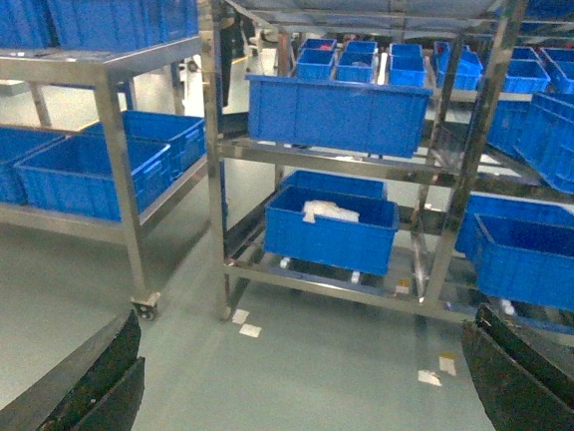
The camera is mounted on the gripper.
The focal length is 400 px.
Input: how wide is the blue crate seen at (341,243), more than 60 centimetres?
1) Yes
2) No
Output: 2
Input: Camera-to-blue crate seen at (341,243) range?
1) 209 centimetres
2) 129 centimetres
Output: 2
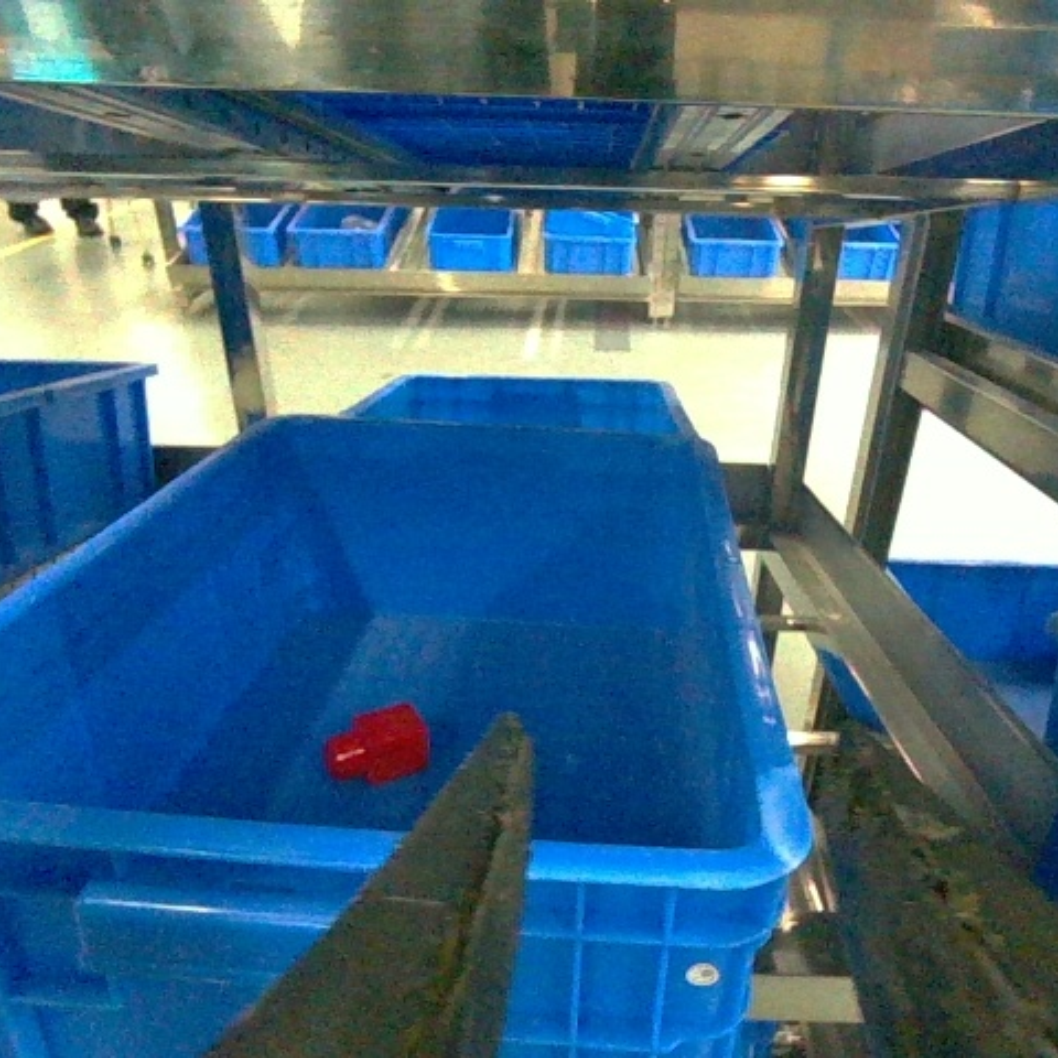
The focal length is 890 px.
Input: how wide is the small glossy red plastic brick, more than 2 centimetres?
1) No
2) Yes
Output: 2
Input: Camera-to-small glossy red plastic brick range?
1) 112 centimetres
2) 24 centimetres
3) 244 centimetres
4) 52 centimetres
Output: 4
